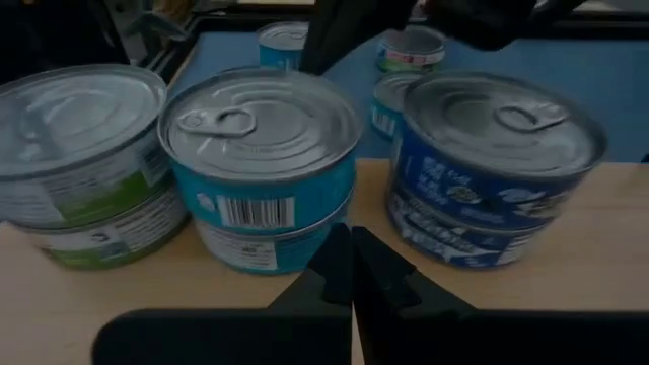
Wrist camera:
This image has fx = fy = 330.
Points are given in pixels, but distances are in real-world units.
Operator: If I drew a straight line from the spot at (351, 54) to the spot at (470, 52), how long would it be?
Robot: 0.166 m
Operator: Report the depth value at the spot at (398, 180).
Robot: 0.162 m
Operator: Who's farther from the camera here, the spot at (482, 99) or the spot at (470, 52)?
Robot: the spot at (470, 52)
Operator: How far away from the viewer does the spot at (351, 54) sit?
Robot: 0.440 m
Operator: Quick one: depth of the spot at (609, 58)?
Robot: 0.446 m
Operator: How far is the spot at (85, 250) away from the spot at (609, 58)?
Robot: 0.617 m
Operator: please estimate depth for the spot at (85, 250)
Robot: 0.147 m
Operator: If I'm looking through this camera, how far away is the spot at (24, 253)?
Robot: 0.167 m
